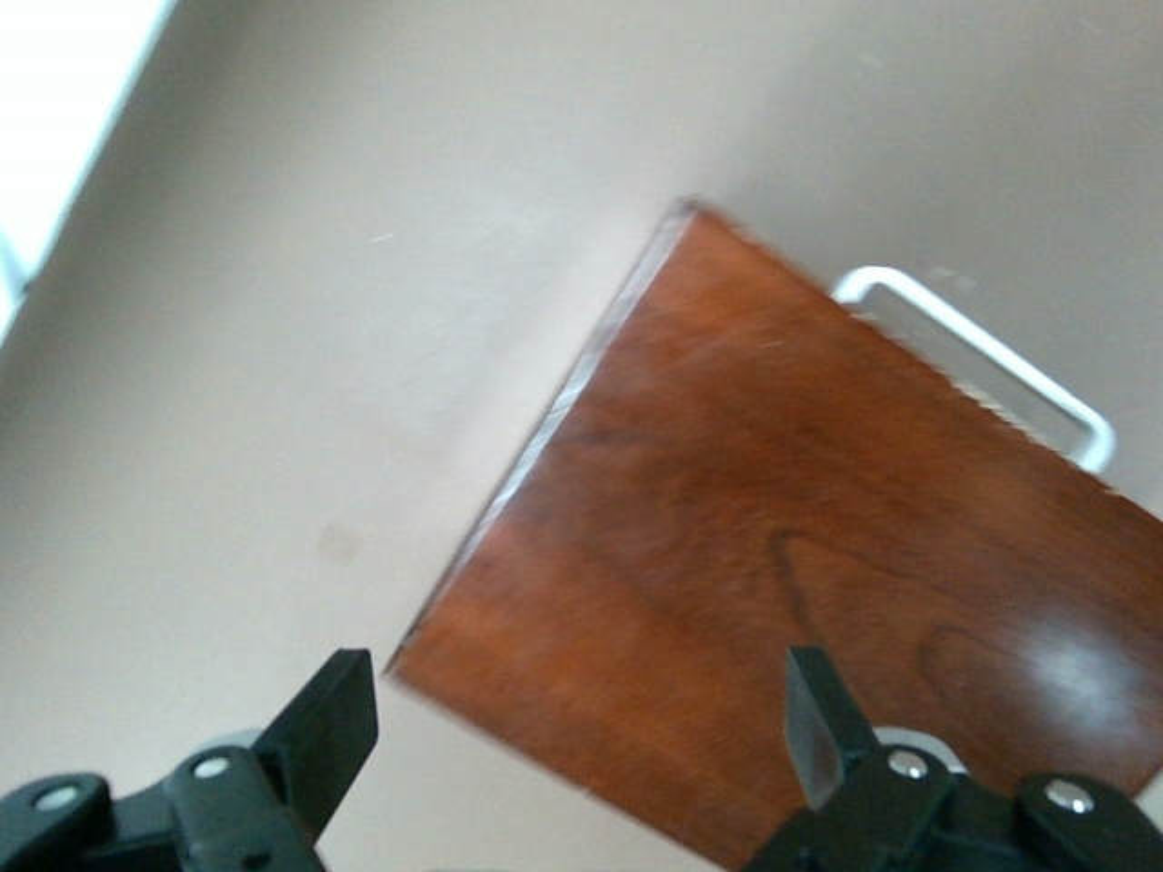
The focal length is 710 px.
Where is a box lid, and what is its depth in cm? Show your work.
Position in the image: (800, 600)
Edges: (548, 441), (1041, 769)
Size in pixels = √((1041 - 548)² + (769 - 441)²) = 592 px
Physical size ≈ 28.6 cm
Distance from the camera = focal length × physical size / size in pixels = 710 × 28.6 / 592 = 34.3 cm
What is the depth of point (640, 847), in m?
0.585
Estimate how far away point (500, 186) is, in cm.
49.0
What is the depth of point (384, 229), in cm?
49.6
